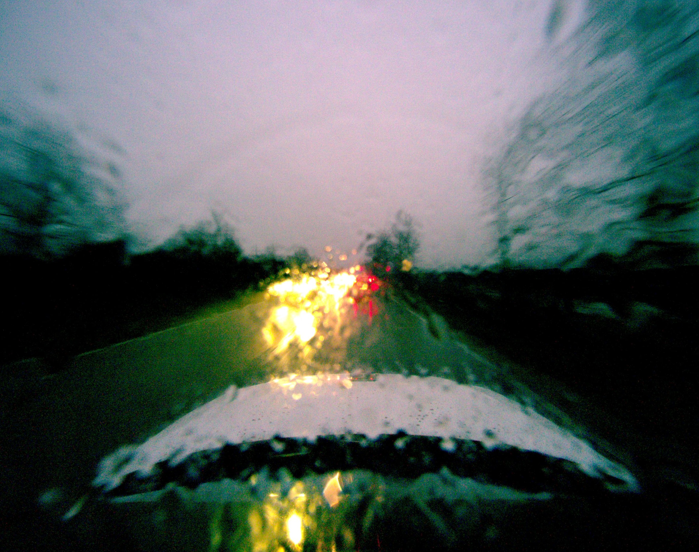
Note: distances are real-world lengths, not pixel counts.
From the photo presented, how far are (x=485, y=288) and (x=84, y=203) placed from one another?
1957 centimetres

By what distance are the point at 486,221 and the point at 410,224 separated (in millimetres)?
19850

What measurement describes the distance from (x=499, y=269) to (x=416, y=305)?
417cm

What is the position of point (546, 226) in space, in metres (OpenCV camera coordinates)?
(8.32, -2.05, 11.02)

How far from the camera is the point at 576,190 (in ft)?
26.2

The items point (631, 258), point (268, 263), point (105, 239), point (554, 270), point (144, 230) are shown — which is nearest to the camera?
point (631, 258)

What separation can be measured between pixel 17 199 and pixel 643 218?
19648mm

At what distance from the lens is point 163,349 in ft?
18.6

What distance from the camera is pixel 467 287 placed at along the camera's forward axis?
18.3 metres

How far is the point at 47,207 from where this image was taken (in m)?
9.55

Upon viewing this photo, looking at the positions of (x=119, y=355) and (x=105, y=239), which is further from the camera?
(x=105, y=239)

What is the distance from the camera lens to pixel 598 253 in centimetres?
669

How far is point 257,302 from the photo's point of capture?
15.0m

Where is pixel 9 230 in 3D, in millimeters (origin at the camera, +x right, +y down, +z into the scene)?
(-11671, -1545, 9270)

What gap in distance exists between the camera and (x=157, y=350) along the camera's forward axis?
565 cm

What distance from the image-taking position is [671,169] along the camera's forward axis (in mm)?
5073

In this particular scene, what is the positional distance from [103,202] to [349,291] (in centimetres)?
1379

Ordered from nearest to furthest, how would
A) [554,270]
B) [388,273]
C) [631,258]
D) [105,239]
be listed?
[631,258] < [554,270] < [105,239] < [388,273]

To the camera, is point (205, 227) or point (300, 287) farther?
point (205, 227)

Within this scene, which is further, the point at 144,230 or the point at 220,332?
the point at 144,230

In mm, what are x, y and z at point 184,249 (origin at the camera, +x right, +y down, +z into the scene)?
(-10560, -1641, 17065)

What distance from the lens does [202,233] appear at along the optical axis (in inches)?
777

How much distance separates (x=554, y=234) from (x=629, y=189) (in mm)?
4162
